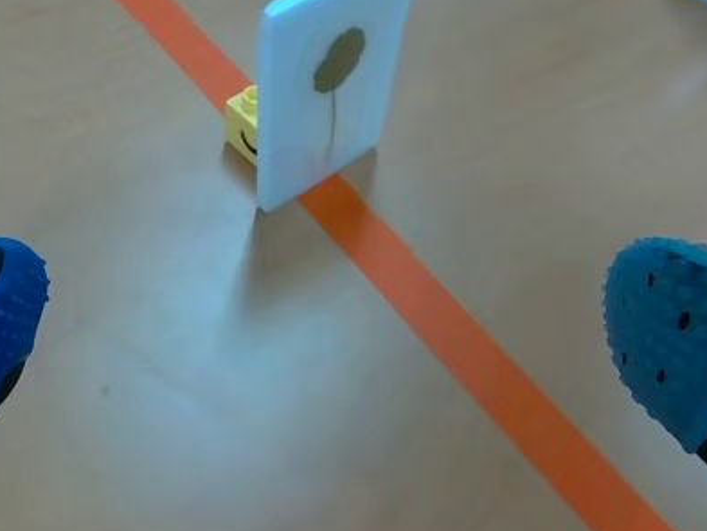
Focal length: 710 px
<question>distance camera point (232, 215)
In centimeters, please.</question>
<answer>23.9 cm, roughly.</answer>
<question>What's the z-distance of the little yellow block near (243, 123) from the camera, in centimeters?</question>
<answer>24.2 cm or so.</answer>
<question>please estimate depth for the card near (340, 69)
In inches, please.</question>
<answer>Estimated at 8.4 in.</answer>
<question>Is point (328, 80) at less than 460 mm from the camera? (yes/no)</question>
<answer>yes</answer>
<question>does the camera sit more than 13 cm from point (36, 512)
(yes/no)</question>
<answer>yes</answer>
